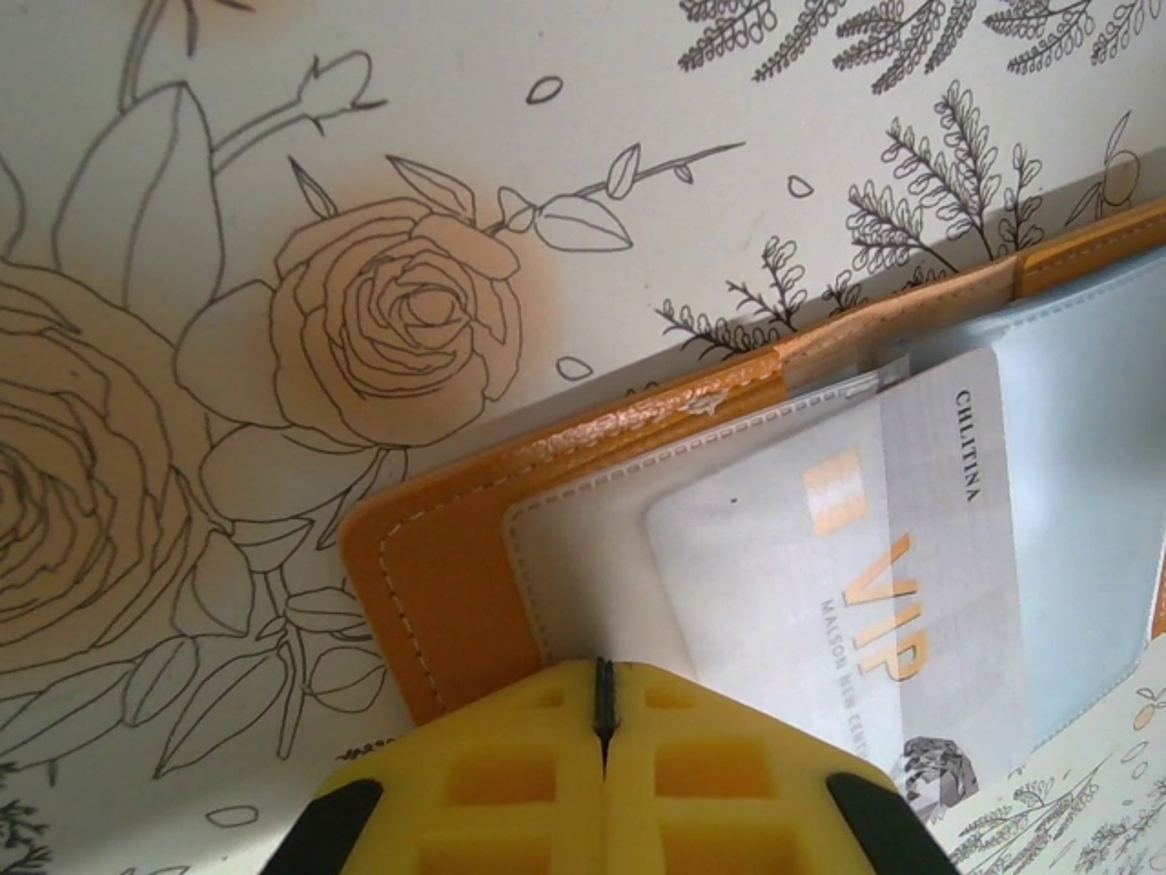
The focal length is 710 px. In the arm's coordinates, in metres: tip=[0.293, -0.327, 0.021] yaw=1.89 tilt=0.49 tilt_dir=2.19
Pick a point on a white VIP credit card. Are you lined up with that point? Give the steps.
White VIP credit card: at (840, 566)
Spot straight below the gripper: (582, 673)
Offset right in the image ~ 0.036 m
Offset up in the image ~ 0.012 m
Image right, in the arm's axes = (cos(yaw), sin(yaw)) = (cos(1.89), sin(1.89)) = (-0.314, 0.949)
Image up, in the arm's axes = (-sin(yaw), cos(yaw)) = (-0.949, -0.314)
Move = offset right * image right + offset up * image up = 0.036 * (-0.314, 0.949) + 0.012 * (-0.949, -0.314) = (-0.023, 0.030) m
Goal = tip + move = (0.293, -0.327) + (-0.023, 0.030) = (0.270, -0.297) m
Distance to move = sqrt((-0.023)**2 + 0.030**2) = 0.038 m
Lined up (within 0.02 m)? 0.038 >= 0.02, so no
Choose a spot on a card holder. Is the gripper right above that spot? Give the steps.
Card holder: at (423, 545)
Spot straight below the gripper: (582, 673)
Offset right in the image ~ -0.020 m
Offset up in the image ~ 0.026 m
Image right, in the arm's axes = (cos(yaw), sin(yaw)) = (cos(1.89), sin(1.89)) = (-0.314, 0.949)
Image up, in the arm's axes = (-sin(yaw), cos(yaw)) = (-0.949, -0.314)
Move = offset right * image right + offset up * image up = -0.020 * (-0.314, 0.949) + 0.026 * (-0.949, -0.314) = (-0.018, -0.027) m
Goal = tip + move = (0.293, -0.327) + (-0.018, -0.027) = (0.275, -0.354) m
Distance to move = sqrt((-0.018)**2 + (-0.027)**2) = 0.032 m
Lined up (within 0.02 m)? 0.032 >= 0.02, so no
